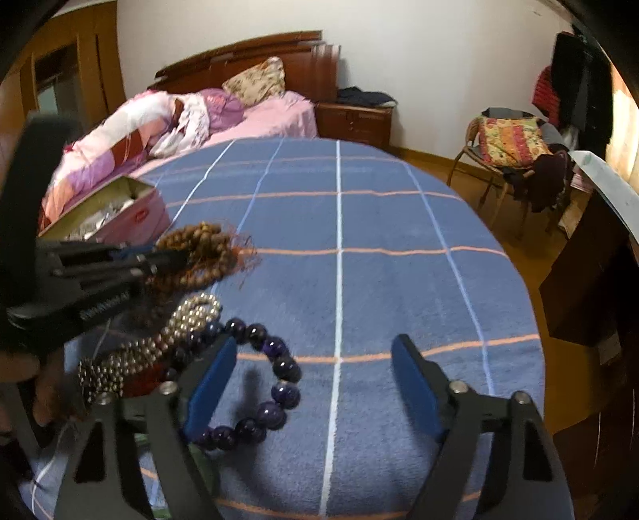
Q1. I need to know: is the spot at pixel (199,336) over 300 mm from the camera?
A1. no

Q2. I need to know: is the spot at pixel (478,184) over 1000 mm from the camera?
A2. yes

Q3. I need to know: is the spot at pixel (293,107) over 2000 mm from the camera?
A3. no

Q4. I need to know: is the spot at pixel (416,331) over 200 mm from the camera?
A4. no

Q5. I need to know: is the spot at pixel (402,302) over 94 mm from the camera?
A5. yes

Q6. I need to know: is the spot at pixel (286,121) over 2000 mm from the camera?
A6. no

